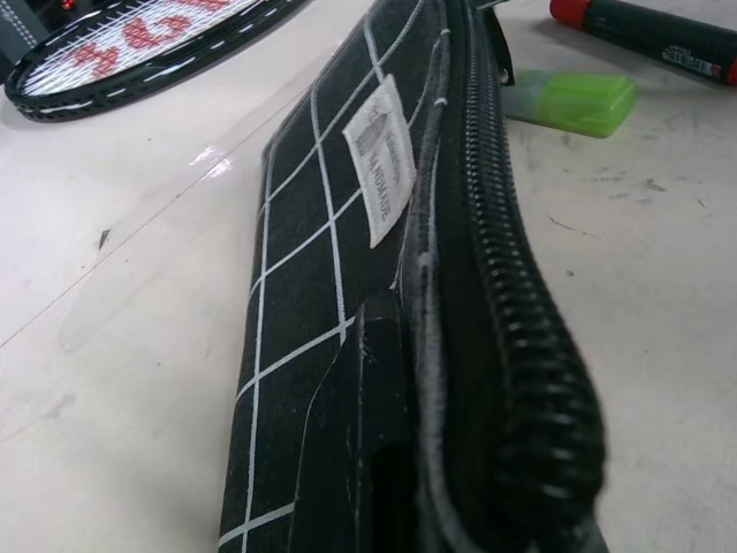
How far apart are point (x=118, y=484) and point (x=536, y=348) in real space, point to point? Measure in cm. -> Roughly 13.8 cm.
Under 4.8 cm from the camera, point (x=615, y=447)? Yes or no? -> No.
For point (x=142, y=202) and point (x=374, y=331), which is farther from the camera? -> Point (x=142, y=202).
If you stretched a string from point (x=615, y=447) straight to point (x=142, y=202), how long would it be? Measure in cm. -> Roughly 24.7 cm.
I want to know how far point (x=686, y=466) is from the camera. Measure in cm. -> Roughly 10.3 cm.
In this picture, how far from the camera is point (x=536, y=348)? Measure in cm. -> Roughly 5.4 cm.
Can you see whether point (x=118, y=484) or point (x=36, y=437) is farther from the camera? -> Point (x=36, y=437).
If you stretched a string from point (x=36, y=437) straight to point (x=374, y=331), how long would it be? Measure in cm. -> Roughly 15.4 cm.
